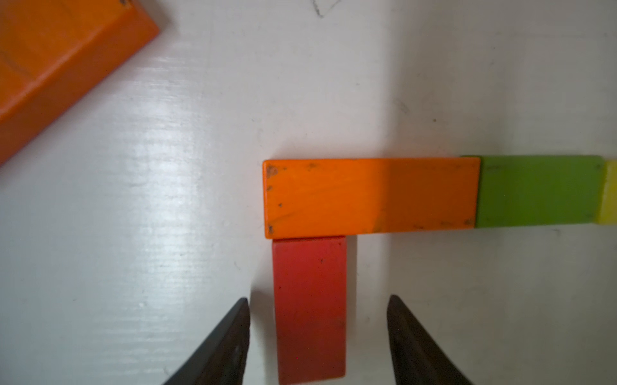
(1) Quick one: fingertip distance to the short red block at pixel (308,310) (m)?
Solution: 0.008
